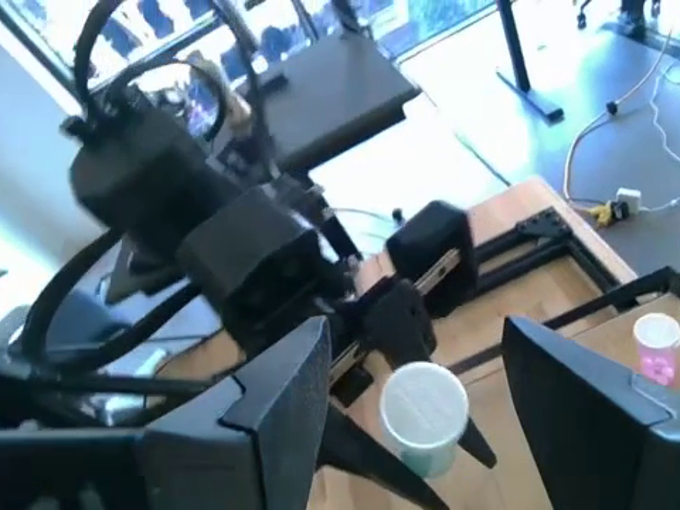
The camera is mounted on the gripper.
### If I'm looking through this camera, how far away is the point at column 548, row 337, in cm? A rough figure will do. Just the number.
9

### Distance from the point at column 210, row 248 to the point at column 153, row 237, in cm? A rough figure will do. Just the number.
5

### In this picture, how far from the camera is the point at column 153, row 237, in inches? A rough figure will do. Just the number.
9

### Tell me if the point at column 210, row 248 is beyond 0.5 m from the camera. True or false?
false

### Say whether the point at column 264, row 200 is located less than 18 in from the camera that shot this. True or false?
true

